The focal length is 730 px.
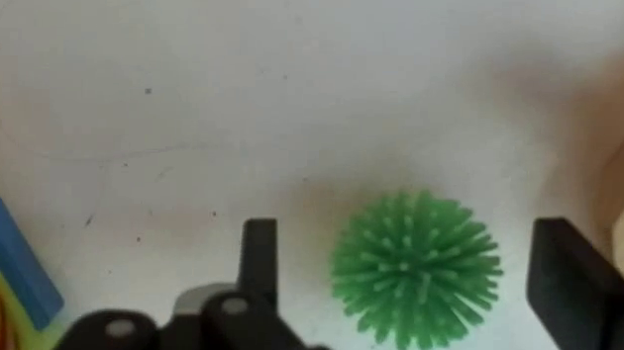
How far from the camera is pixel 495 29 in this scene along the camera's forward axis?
18.9 centimetres

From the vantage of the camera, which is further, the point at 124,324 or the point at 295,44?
the point at 295,44

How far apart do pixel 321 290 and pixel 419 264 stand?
0.117 feet

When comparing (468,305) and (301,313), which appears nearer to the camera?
(468,305)

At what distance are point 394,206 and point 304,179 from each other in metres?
0.026

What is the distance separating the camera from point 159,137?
0.595 feet

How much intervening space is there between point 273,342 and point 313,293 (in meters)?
0.082

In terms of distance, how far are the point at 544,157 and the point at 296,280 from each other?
7.3cm

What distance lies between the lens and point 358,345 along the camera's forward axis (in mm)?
194

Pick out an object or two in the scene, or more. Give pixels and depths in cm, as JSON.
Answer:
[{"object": "green toy", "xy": [416, 270], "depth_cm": 16.4}]

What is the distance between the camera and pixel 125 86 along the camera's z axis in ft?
0.587

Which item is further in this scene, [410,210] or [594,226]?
[594,226]

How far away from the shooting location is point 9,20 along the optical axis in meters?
0.174

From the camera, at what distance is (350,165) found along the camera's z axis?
0.618ft

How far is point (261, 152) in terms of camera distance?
0.607 ft

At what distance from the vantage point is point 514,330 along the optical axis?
0.199 meters

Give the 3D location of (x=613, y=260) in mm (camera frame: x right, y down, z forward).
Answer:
(72, 21, 178)

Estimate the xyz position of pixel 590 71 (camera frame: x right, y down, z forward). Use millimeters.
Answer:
(72, -27, 193)
